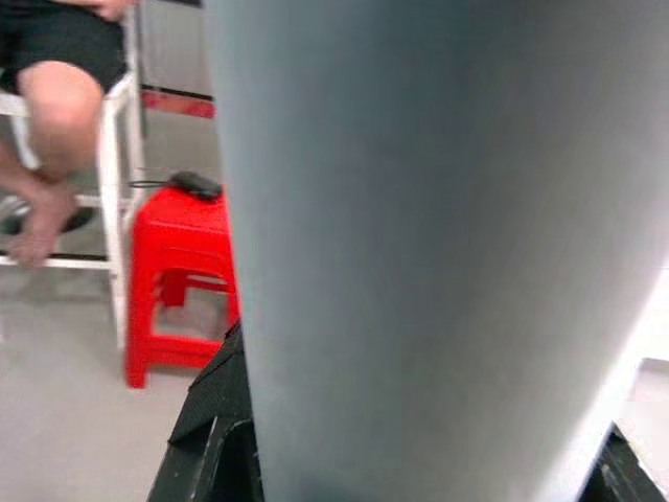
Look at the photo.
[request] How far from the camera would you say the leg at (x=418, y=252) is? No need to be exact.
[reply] about 46 millimetres
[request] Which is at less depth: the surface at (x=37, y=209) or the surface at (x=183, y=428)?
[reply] the surface at (x=183, y=428)
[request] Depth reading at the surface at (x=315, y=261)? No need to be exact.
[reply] about 49 millimetres
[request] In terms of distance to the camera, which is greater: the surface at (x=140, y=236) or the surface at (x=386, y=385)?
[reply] the surface at (x=140, y=236)
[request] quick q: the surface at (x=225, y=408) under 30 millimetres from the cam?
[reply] no
